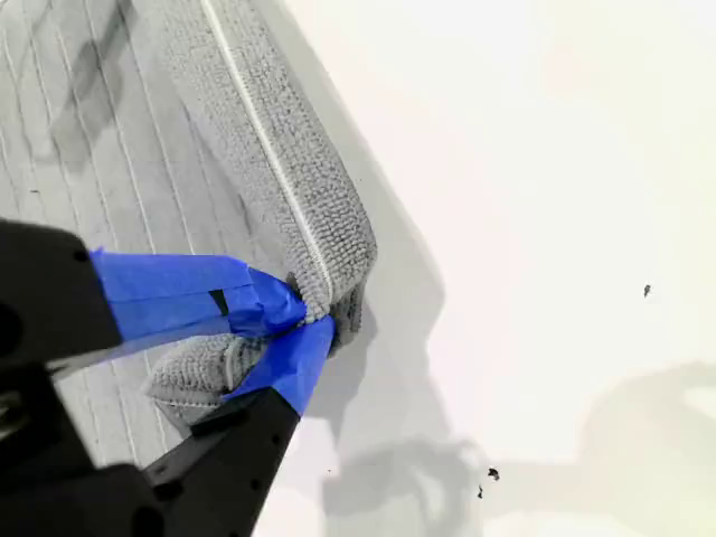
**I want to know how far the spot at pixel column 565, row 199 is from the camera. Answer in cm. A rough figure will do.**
Maybe 14 cm.

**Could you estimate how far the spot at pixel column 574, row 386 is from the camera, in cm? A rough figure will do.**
The depth is 14 cm.

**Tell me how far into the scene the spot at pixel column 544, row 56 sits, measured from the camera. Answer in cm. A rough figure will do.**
Estimated at 14 cm.

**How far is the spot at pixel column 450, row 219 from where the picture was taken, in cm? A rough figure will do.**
Approximately 16 cm.

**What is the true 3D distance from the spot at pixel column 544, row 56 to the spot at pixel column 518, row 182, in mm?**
Roughly 35 mm in a straight line.

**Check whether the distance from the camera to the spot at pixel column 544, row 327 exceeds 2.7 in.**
yes

